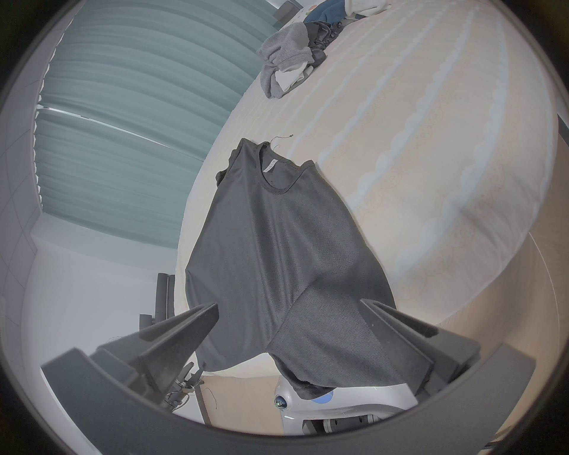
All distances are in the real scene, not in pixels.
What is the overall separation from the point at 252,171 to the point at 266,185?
2.65 inches

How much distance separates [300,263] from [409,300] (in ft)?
0.366

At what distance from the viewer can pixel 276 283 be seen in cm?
18.8

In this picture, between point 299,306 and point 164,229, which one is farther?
point 164,229

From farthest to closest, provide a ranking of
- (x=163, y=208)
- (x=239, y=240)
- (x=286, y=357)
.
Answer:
1. (x=163, y=208)
2. (x=239, y=240)
3. (x=286, y=357)

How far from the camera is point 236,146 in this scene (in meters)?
0.515

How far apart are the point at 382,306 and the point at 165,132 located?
75.50 inches

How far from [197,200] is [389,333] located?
0.992 m

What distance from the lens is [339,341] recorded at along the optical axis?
111 mm

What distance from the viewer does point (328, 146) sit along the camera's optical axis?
0.620 ft

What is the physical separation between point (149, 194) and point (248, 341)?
220.1 cm

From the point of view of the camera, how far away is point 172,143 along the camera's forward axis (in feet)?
4.112

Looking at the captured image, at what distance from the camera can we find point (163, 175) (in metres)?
1.457

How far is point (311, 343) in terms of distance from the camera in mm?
129

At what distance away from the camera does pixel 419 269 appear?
0.296ft

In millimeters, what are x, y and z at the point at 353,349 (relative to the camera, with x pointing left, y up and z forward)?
(-58, -102, 100)

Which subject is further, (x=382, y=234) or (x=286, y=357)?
(x=286, y=357)

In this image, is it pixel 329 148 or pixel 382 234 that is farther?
pixel 329 148

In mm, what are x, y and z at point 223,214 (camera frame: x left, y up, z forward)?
(162, 36, 394)

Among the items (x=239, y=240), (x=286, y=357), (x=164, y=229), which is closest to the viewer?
(x=286, y=357)

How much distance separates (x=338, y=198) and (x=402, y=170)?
0.069 metres

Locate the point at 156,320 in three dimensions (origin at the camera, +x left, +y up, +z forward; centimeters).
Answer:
(163.4, -118.8, 141.8)

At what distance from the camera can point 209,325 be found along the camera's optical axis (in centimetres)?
8.0
